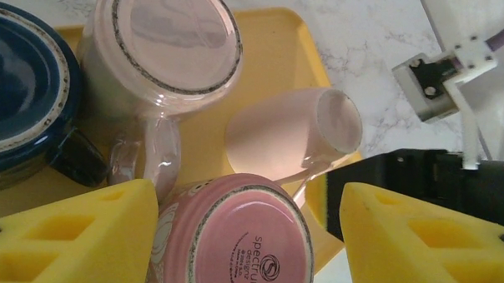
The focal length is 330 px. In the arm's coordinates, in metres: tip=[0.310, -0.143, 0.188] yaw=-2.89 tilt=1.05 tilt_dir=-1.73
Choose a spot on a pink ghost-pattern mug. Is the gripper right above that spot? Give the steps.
Pink ghost-pattern mug: pixel (232, 235)
Where the gripper would land: (107, 217)
Offset right in the picture ≈ 0.033 m
Offset up in the picture ≈ -0.011 m
Picture right, in the arm's axes = (cos(yaw), sin(yaw)) = (cos(-2.89), sin(-2.89)) = (-0.969, -0.249)
Picture up, in the arm's axes = (-sin(yaw), cos(yaw)) = (0.249, -0.969)
Move = offset right × picture right + offset up × picture up = 0.033 × (-0.969, -0.249) + (-0.011) × (0.249, -0.969) = (-0.035, 0.002) m
Goal = tip + move = (0.310, -0.143) + (-0.035, 0.002) = (0.275, -0.141) m
Distance to move = √((-0.035)² + 0.002²) = 0.035 m
Lined up (within 0.02 m)? 0.035 ≥ 0.02, so no
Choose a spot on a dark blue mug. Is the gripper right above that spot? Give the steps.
Dark blue mug: pixel (32, 81)
Where the gripper would land: (107, 217)
Offset right in the picture ≈ -0.063 m
Offset up in the picture ≈ 0.055 m
Picture right, in the arm's axes = (cos(yaw), sin(yaw)) = (cos(-2.89), sin(-2.89)) = (-0.969, -0.249)
Picture up, in the arm's axes = (-sin(yaw), cos(yaw)) = (0.249, -0.969)
Move = offset right × picture right + offset up × picture up = -0.063 × (-0.969, -0.249) + 0.055 × (0.249, -0.969) = (0.075, -0.038) m
Goal = tip + move = (0.310, -0.143) + (0.075, -0.038) = (0.385, -0.181) m
Distance to move = √(0.075² + (-0.038)²) = 0.084 m
Lined up (within 0.02 m)? 0.084 ≥ 0.02, so no
